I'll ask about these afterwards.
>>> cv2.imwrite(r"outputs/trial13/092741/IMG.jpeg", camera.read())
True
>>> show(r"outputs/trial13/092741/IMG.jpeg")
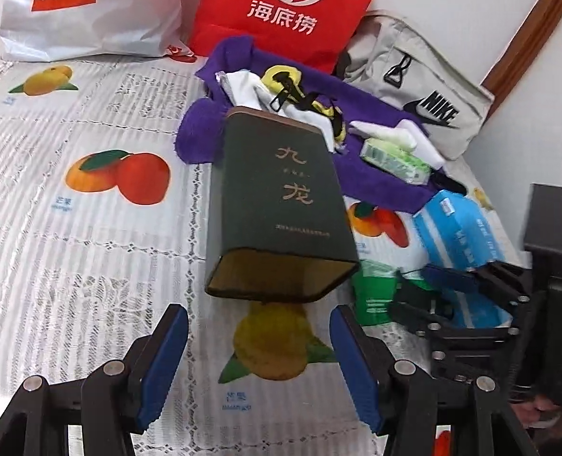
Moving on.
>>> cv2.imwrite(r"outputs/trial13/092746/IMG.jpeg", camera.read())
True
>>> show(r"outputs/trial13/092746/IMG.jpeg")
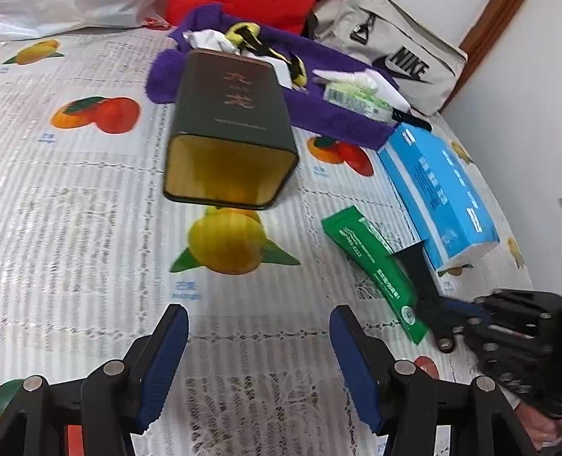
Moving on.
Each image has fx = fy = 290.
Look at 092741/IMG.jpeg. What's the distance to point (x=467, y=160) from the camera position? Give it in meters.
It's roughly 0.707 m from the lens.

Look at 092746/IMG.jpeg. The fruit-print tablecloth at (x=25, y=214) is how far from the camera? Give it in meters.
Estimated at 0.139 m.

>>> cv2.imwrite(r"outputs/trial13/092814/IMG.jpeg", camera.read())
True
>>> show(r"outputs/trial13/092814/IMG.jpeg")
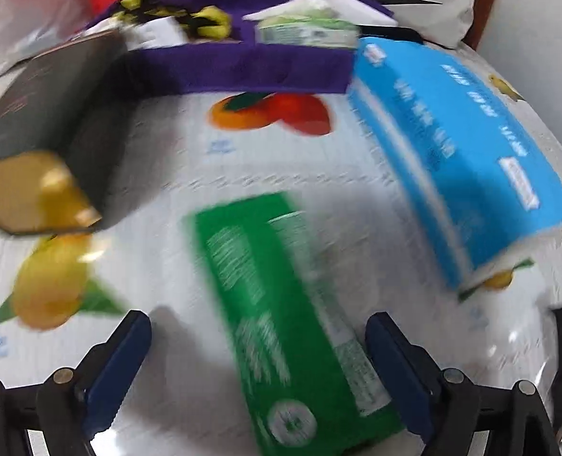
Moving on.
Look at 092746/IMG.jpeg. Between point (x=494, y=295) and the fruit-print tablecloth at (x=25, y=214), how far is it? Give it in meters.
It's about 0.351 m.

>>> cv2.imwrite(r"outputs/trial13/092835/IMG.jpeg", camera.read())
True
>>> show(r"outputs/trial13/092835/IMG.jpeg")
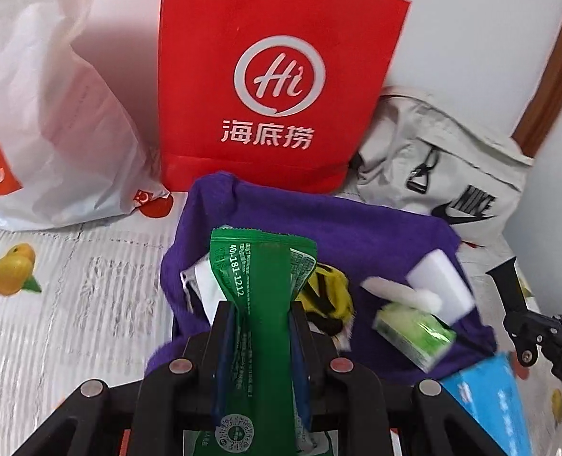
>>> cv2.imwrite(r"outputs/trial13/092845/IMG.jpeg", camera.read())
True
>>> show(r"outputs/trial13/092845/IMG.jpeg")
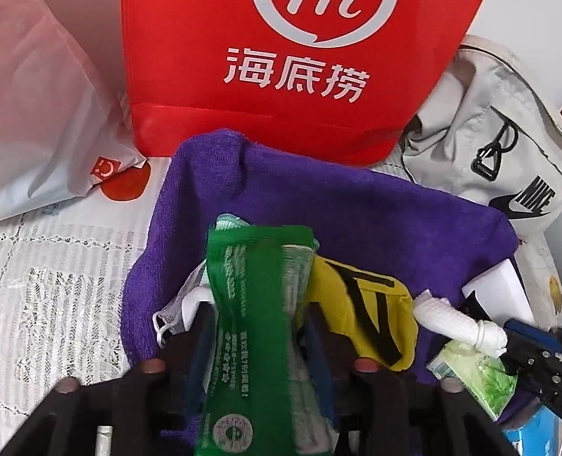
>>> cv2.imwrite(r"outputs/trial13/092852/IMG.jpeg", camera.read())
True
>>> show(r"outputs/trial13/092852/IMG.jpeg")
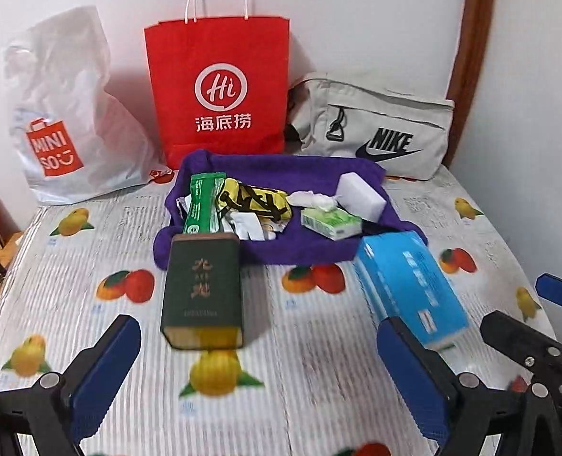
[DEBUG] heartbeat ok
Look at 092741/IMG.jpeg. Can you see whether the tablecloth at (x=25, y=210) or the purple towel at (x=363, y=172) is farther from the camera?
The purple towel is farther.

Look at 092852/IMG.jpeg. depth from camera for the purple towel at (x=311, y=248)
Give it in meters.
That's 0.372 m.

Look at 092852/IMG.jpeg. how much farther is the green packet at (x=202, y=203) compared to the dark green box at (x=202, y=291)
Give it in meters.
It's 0.123 m farther away.

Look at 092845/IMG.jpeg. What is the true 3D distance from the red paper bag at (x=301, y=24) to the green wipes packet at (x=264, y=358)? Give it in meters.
I get 0.172 m.

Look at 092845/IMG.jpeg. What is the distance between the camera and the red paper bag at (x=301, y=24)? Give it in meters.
Estimated at 0.141 m.

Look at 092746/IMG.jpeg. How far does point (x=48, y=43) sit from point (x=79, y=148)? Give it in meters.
Straight line: 0.234 m.

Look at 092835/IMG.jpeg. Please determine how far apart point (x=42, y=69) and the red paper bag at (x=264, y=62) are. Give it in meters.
The distance is about 0.185 m.

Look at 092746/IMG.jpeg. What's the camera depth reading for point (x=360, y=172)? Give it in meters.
Roughly 0.300 m.

